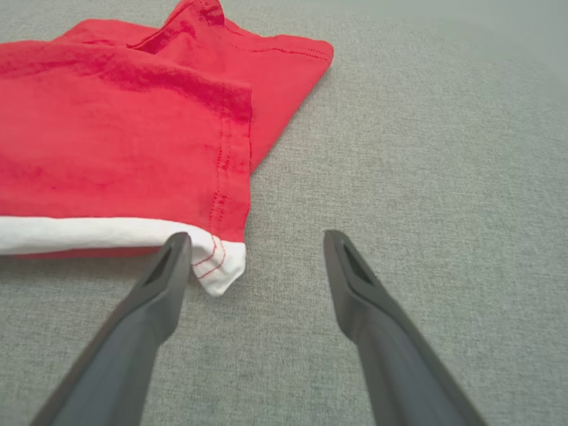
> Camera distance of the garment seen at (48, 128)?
~17.0 centimeters
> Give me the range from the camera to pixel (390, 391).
~6.6 centimeters
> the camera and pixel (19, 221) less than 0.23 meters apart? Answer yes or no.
yes
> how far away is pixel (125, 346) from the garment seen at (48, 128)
~16.3 centimeters
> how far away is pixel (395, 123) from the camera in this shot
~24.7 centimeters
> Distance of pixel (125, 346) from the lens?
~6.4 centimeters
